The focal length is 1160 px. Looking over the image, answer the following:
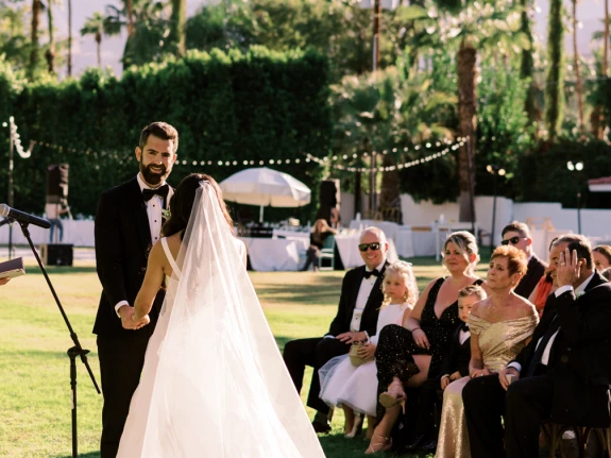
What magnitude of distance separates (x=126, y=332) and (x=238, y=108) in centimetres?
3068

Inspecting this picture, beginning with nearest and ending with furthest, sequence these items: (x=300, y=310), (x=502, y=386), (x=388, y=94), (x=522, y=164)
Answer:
1. (x=502, y=386)
2. (x=300, y=310)
3. (x=388, y=94)
4. (x=522, y=164)

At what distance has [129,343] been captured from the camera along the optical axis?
5977 mm

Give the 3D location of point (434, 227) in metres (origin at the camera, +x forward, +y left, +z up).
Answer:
(35.56, -3.87, 0.02)

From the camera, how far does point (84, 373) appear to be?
1123 centimetres

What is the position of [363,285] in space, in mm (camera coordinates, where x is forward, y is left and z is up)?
(8909, -442, -431)

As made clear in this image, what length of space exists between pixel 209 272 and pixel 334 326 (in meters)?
4.06

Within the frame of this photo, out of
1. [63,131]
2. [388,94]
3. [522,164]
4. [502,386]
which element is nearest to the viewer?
[502,386]

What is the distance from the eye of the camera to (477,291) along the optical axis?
313 inches

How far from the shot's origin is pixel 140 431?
5.14 metres

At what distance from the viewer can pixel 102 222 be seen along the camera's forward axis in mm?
5946

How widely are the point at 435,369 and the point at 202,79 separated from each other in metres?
29.0

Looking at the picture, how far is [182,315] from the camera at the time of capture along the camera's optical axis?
5.17m

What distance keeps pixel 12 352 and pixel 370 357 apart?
5508 millimetres

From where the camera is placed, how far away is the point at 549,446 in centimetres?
717

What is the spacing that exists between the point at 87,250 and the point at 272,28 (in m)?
23.3

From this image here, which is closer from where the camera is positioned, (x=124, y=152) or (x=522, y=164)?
(x=124, y=152)

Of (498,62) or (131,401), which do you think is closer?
(131,401)

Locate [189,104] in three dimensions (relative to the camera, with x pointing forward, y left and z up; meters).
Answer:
(36.18, 3.63, 3.89)

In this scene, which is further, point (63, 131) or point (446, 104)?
point (446, 104)

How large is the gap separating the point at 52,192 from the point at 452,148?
18527mm

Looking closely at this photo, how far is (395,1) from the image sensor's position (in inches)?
1234

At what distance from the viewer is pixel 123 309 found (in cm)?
571
